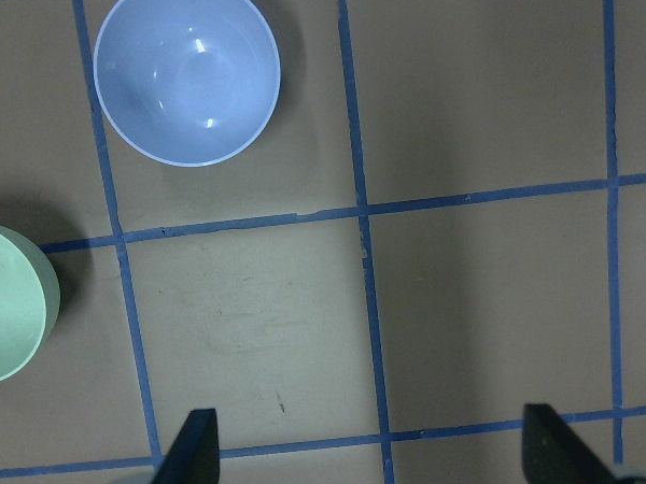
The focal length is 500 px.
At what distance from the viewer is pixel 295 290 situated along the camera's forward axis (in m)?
0.50

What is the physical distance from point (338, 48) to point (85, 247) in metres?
0.31

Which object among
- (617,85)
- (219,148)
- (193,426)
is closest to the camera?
(193,426)

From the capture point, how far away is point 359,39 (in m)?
0.46

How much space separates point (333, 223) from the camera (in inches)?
19.20

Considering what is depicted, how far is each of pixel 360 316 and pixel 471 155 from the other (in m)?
0.19

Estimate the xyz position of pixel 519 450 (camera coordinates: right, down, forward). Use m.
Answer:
(0.205, 0.218, 0.521)

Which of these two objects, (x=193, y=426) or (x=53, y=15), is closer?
(x=193, y=426)

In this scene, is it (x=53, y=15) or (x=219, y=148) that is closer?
(x=219, y=148)

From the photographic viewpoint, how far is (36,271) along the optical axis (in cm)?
42.8

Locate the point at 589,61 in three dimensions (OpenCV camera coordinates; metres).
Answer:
(0.247, -0.167, 0.458)

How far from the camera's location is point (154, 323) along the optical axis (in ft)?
1.67

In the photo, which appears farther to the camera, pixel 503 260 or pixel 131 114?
pixel 503 260

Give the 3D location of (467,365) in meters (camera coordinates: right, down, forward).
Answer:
(0.147, 0.125, 0.507)

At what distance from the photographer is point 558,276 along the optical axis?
49.1cm

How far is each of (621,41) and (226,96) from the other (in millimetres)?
368

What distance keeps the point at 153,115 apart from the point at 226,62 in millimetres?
82

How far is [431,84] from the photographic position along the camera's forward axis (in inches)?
18.31

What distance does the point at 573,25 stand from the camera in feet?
1.49

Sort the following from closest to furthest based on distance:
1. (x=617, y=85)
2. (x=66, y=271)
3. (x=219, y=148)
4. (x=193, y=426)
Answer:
(x=193, y=426) → (x=219, y=148) → (x=617, y=85) → (x=66, y=271)

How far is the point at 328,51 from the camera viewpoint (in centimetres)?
46.2

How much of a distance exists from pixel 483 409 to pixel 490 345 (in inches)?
2.70
